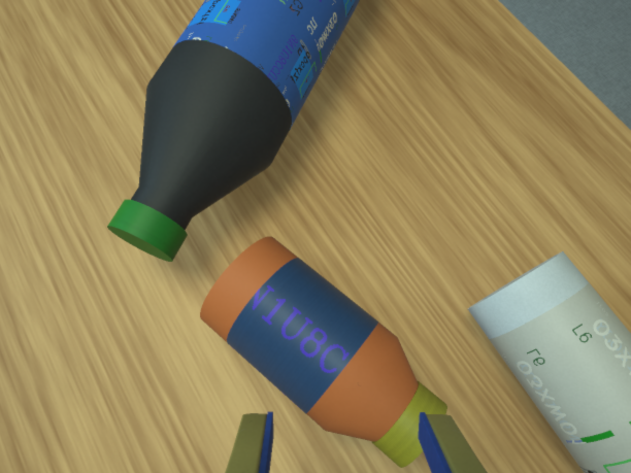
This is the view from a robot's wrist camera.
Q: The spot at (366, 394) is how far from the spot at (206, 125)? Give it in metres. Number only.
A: 0.120
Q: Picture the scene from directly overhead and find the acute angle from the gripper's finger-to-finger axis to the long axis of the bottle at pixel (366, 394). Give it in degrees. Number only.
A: 40
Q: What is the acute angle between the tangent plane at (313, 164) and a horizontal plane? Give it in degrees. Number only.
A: 0
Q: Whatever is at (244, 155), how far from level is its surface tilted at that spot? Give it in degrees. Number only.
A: 70
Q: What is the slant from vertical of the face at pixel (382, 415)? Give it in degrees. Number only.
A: 56
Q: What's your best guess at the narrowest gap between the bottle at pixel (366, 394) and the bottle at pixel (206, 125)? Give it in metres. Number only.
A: 0.026
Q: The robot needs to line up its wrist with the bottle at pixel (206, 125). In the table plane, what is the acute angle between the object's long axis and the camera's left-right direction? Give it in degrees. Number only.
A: 66
